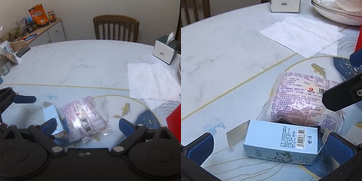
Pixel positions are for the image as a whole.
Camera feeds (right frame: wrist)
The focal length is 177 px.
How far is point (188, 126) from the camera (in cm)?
20.4
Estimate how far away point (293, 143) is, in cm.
15.9
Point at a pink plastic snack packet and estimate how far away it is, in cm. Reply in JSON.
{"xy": [296, 100], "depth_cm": 18.5}
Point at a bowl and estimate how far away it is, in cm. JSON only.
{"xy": [341, 3], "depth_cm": 42.1}
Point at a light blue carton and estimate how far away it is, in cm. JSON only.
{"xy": [282, 142], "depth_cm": 15.9}
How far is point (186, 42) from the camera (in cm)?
36.0
